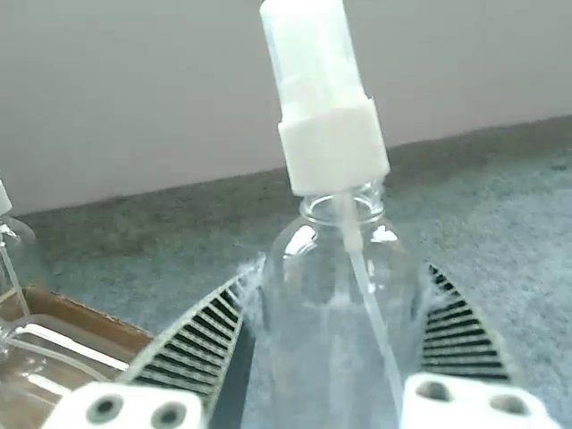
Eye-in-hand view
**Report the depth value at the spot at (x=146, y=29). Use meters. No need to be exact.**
0.38

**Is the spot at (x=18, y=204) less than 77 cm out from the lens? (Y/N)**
Y

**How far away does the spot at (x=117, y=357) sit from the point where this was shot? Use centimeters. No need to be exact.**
22

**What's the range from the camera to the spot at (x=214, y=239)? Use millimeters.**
374

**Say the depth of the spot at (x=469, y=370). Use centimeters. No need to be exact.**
8

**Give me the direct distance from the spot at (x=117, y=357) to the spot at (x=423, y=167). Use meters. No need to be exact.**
0.38

